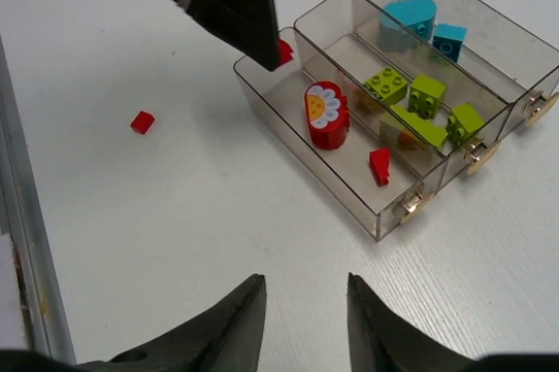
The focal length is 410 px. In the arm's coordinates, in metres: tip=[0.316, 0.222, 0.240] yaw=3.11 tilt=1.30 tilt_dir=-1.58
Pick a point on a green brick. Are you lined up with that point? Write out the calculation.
Green brick: pixel (388, 85)
Where the gripper would land if it went straight down: (340, 359)
Offset right in the image ≈ 0.056 m
Offset up in the image ≈ 0.271 m
Image right, in the arm's axes = (cos(yaw), sin(yaw)) = (cos(3.11), sin(3.11)) = (-1.000, 0.032)
Image up, in the arm's axes = (-sin(yaw), cos(yaw)) = (-0.032, -1.000)
Move = offset right · image right + offset up · image up = 0.056 · (-1.000, 0.032) + 0.271 · (-0.032, -1.000) = (-0.065, -0.269) m
Goal = tip + move = (0.316, 0.222) + (-0.065, -0.269) = (0.251, -0.047) m
Distance to move = √((-0.065)² + (-0.269)²) = 0.277 m
Lined up (within 0.02 m)? 0.277 ≥ 0.02, so no
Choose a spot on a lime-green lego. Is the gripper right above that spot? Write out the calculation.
Lime-green lego: pixel (427, 90)
Where the gripper would land if it went straight down: (340, 359)
Offset right in the image ≈ 0.094 m
Offset up in the image ≈ 0.253 m
Image right, in the arm's axes = (cos(yaw), sin(yaw)) = (cos(3.11), sin(3.11)) = (-1.000, 0.032)
Image up, in the arm's axes = (-sin(yaw), cos(yaw)) = (-0.032, -1.000)
Move = offset right · image right + offset up · image up = 0.094 · (-1.000, 0.032) + 0.253 · (-0.032, -1.000) = (-0.102, -0.250) m
Goal = tip + move = (0.316, 0.222) + (-0.102, -0.250) = (0.214, -0.028) m
Distance to move = √((-0.102)² + (-0.250)²) = 0.270 m
Lined up (within 0.02 m)? 0.270 ≥ 0.02, so no
